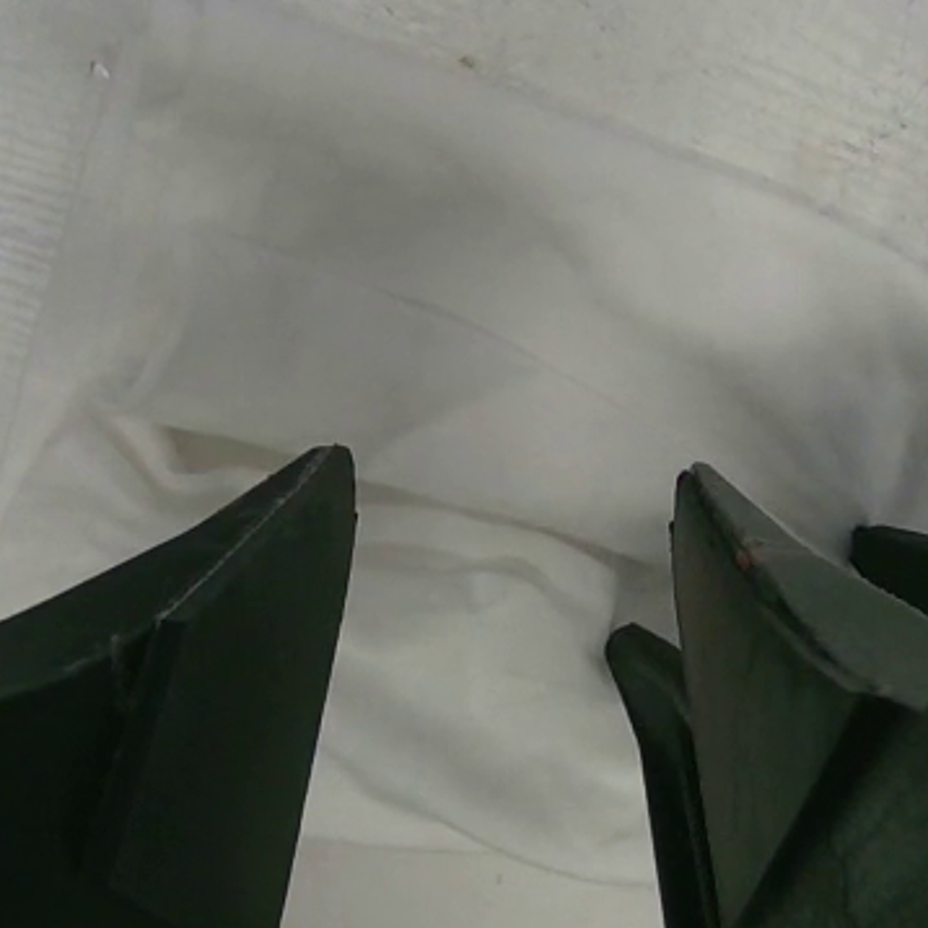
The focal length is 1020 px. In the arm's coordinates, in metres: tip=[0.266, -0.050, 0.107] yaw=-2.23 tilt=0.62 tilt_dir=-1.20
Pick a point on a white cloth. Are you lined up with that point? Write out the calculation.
White cloth: pixel (333, 239)
Spot straight below the gripper: (384, 295)
Gap right in the picture ≈ -0.010 m
Gap up in the picture ≈ 0.013 m
Picture right, in the arm's axes = (cos(yaw), sin(yaw)) = (cos(-2.23), sin(-2.23)) = (-0.612, -0.790)
Picture up, in the arm's axes = (-sin(yaw), cos(yaw)) = (0.790, -0.612)
Move = gap right * picture right + gap up * picture up = -0.010 * (-0.612, -0.790) + 0.013 * (0.790, -0.612) = (0.016, 0.000) m
Target = tip + move = (0.266, -0.050) + (0.016, 0.000) = (0.282, -0.050) m
Distance to move = sqrt(0.016^2 + 0.000^2) = 0.016 m
Lined up (within 0.02 m)? 0.016 < 0.02, so yes
